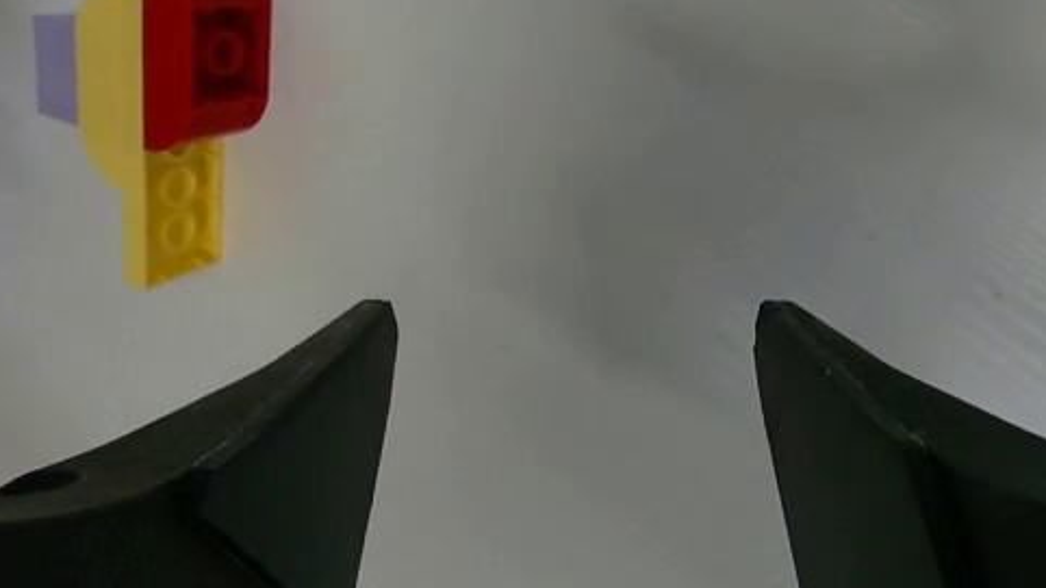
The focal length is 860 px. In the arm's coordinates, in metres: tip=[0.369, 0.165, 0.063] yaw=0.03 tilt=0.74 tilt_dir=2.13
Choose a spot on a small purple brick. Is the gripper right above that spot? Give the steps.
Small purple brick: pixel (55, 31)
Spot straight below the gripper: (703, 220)
Error right in the picture ≈ -0.198 m
Error up in the picture ≈ 0.047 m
Picture right, in the arm's axes = (cos(yaw), sin(yaw)) = (cos(0.03), sin(0.03)) = (1.000, 0.030)
Picture up, in the arm's axes = (-sin(yaw), cos(yaw)) = (-0.030, 1.000)
Move = error right · picture right + error up · picture up = -0.198 · (1.000, 0.030) + 0.047 · (-0.030, 1.000) = (-0.199, 0.041) m
Target = tip + move = (0.369, 0.165) + (-0.199, 0.041) = (0.170, 0.206) m
Distance to move = √((-0.199)² + 0.041²) = 0.203 m
Lined up (within 0.02 m)? 0.203 ≥ 0.02, so no
